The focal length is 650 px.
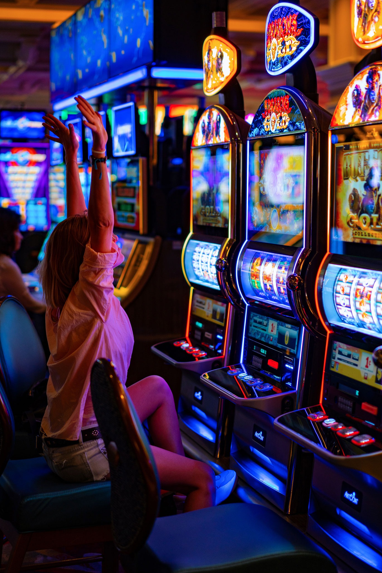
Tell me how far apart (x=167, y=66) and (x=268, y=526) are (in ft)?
9.40

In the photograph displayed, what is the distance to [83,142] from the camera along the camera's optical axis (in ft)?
18.0

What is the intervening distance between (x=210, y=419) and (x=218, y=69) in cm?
167

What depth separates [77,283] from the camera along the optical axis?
6.58 ft

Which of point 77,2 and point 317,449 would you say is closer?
point 317,449

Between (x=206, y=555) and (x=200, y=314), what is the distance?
1.74 meters

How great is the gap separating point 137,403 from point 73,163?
927 mm

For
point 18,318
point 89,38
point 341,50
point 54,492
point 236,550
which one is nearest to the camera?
point 236,550

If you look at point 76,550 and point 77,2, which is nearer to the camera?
point 76,550

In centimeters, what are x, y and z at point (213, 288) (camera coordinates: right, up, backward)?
(11, -1, -303)

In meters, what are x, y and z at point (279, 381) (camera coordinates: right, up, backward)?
(0.34, -0.36, -2.48)

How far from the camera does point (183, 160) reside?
5101mm

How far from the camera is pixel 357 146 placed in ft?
6.58

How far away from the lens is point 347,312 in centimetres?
203

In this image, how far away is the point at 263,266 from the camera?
2.53 m

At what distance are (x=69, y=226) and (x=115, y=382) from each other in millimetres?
740

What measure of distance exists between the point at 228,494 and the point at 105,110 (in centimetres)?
366

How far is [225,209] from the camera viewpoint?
2906 mm

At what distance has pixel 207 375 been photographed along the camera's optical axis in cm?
267

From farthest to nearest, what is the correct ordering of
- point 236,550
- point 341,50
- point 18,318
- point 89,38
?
point 341,50 > point 89,38 > point 18,318 > point 236,550

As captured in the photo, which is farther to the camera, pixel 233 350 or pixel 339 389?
pixel 233 350

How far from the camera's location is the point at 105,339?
202 centimetres

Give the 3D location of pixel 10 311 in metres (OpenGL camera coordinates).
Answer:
(-0.71, -0.10, -2.52)
